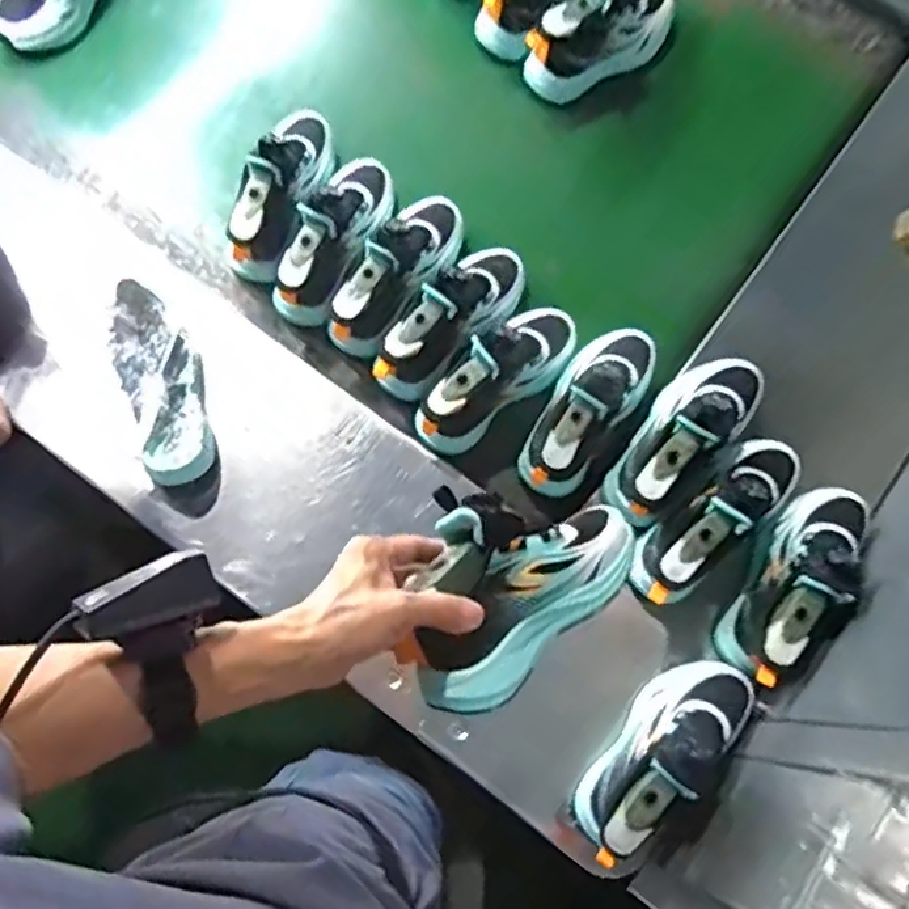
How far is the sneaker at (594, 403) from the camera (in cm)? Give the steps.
Opposite edges: (641, 331), (529, 491)
Physical size parallel to the image plane: about 20.0 cm
Apparent size = sqrt((641 - 529)^2 + (491 - 331)^2) = 195 px
Focal length: about 760 px
Depth = focal length * physical size / apparent size = 760 * 20.0 / 195 = 77.9 cm
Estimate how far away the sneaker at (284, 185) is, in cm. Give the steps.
Opposite edges: (318, 112), (235, 274)
Physical size parallel to the image plane: about 19.3 cm
Apparent size = sqrt((318 - 235)^2 + (274 - 112)^2) = 182 px
Depth = focal length * physical size / apparent size = 760 * 19.3 / 182 = 80.6 cm
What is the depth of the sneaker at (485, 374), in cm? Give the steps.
Opposite edges: (417, 436), (569, 316)
Physical size parallel to the image plane: about 19.8 cm
Apparent size = sqrt((569 - 417)^2 + (436 - 316)^2) = 194 px
Depth = focal length * physical size / apparent size = 760 * 19.8 / 194 = 77.6 cm
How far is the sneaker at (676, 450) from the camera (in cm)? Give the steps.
Opposite edges: (750, 362), (610, 505)
Physical size parallel to the image plane: about 19.5 cm
Apparent size = sqrt((750 - 610)^2 + (505 - 362)^2) = 200 px
Depth = focal length * physical size / apparent size = 760 * 19.5 / 200 = 74.1 cm
